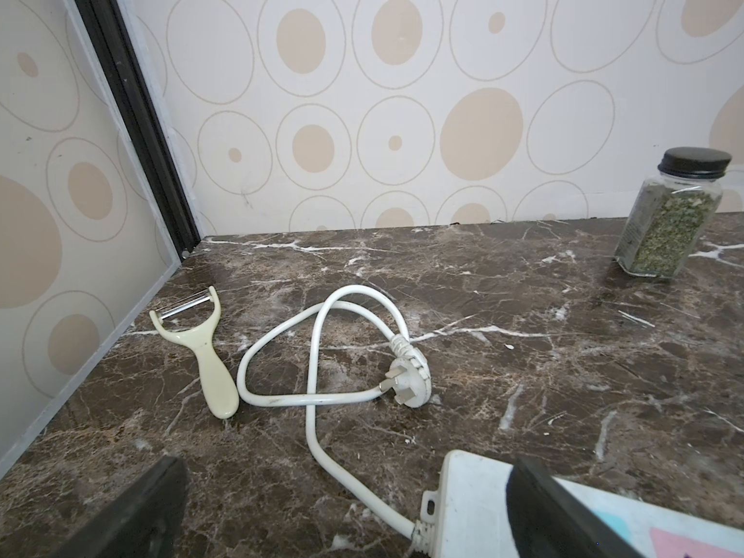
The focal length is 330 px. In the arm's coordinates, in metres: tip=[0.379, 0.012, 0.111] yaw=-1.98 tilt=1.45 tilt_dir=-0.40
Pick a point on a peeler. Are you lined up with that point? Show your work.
Peeler: pixel (207, 351)
Spot straight below the gripper: below the image
Offset right in the image ~ -0.124 m
Offset up in the image ~ 0.158 m
Image right, in the arm's axes = (cos(yaw), sin(yaw)) = (cos(-1.98), sin(-1.98)) = (-0.398, -0.917)
Image up, in the arm's axes = (-sin(yaw), cos(yaw)) = (0.917, -0.398)
Move = offset right * image right + offset up * image up = -0.124 * (-0.398, -0.917) + 0.158 * (0.917, -0.398) = (0.194, 0.051) m
Goal = tip + move = (0.379, 0.012) + (0.194, 0.051) = (0.573, 0.063) m
Length of the move = sqrt(0.194**2 + 0.051**2) = 0.201 m
Lined up (within 0.02 m)? 0.201 >= 0.02, so no
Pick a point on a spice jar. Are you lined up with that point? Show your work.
Spice jar: pixel (664, 221)
Spot straight below the gripper: below the image
Offset right in the image ~ 0.290 m
Offset up in the image ~ 0.219 m
Image right, in the arm's axes = (cos(yaw), sin(yaw)) = (cos(-1.98), sin(-1.98)) = (-0.398, -0.917)
Image up, in the arm's axes = (-sin(yaw), cos(yaw)) = (0.917, -0.398)
Move = offset right * image right + offset up * image up = 0.290 * (-0.398, -0.917) + 0.219 * (0.917, -0.398) = (0.085, -0.353) m
Goal = tip + move = (0.379, 0.012) + (0.085, -0.353) = (0.464, -0.341) m
Length of the move = sqrt(0.085**2 + (-0.353)**2) = 0.363 m
Lined up (within 0.02 m)? 0.363 >= 0.02, so no
